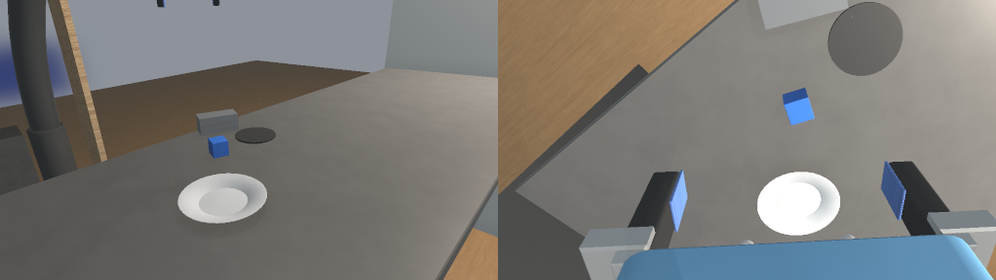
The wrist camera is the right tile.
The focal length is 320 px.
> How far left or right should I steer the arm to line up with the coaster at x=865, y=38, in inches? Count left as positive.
-5.2
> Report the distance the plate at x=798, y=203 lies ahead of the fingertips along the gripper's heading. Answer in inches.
12.0
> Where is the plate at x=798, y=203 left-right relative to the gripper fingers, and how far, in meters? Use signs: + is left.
-0.051
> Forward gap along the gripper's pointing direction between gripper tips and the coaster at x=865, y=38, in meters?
0.297
